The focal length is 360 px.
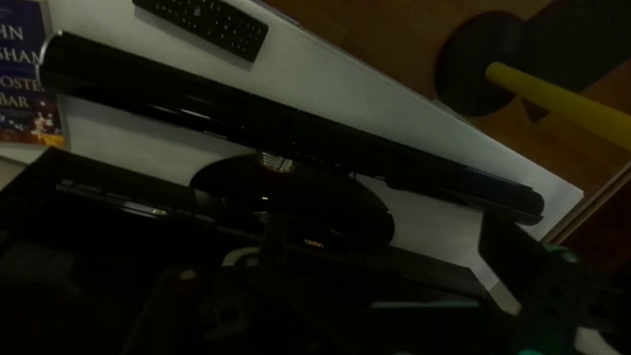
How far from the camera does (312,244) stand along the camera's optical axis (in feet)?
1.948

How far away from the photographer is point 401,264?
26.56 inches

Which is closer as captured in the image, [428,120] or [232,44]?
[232,44]

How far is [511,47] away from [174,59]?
1219 millimetres

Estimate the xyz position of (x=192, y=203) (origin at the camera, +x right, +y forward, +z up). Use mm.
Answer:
(-187, 540, -38)

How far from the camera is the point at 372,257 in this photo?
64.8 cm

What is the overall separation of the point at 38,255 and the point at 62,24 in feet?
0.945

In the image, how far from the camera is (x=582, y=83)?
1406 mm

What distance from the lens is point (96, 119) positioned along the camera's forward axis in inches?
21.05

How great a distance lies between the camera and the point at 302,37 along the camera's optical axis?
51.9 centimetres

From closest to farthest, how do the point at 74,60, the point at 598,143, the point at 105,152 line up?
the point at 74,60 → the point at 105,152 → the point at 598,143

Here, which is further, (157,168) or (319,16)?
(319,16)

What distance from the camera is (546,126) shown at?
1572 mm

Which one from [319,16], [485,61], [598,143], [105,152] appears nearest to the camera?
[105,152]

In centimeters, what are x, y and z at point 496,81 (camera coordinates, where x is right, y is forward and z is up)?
(61.6, 124.9, 33.4)

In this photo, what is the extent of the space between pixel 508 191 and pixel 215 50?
56.4 centimetres

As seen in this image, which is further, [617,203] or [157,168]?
[617,203]

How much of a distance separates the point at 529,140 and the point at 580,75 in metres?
0.318

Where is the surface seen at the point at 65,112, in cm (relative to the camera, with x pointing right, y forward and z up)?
(-36.1, 51.8, 9.4)

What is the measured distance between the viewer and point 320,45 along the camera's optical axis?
0.530 meters

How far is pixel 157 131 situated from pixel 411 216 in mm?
495

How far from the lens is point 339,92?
1.884ft

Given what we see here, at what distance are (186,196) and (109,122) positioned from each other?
158mm
